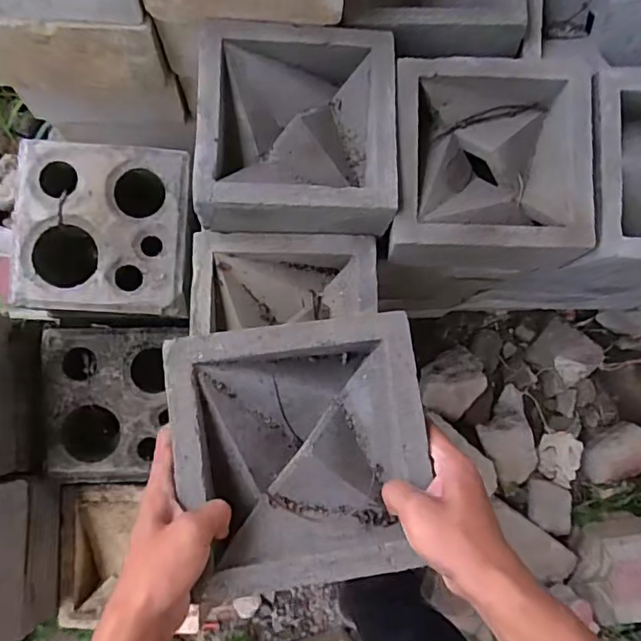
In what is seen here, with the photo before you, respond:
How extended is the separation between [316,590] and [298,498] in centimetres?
73.7

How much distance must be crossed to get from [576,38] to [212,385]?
59.9 centimetres

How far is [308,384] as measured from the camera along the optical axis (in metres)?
0.465

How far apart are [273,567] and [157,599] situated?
89mm

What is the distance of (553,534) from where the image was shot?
3.562ft

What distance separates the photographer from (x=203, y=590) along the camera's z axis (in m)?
0.398

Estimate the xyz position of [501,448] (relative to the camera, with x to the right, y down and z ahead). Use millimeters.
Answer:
(365, 258, 1086)

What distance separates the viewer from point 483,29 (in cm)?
57.7

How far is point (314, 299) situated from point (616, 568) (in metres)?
0.899

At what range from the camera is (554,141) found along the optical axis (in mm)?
569

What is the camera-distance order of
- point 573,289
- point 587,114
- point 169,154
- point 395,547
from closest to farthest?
point 395,547 → point 587,114 → point 169,154 → point 573,289

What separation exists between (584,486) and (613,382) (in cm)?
22.8

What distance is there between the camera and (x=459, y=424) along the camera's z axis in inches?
43.88

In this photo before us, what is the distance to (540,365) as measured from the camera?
1.160m

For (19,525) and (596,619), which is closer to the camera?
(19,525)

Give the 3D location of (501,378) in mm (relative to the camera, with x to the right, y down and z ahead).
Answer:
(388, 125, 1154)

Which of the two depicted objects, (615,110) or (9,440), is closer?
(615,110)

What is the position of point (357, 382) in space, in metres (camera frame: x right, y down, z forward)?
(0.032, 0.053, 0.461)

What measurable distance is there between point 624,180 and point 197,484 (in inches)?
20.10

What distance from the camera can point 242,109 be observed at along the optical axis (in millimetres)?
561

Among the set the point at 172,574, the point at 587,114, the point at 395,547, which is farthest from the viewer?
the point at 587,114

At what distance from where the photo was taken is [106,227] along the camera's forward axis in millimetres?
634
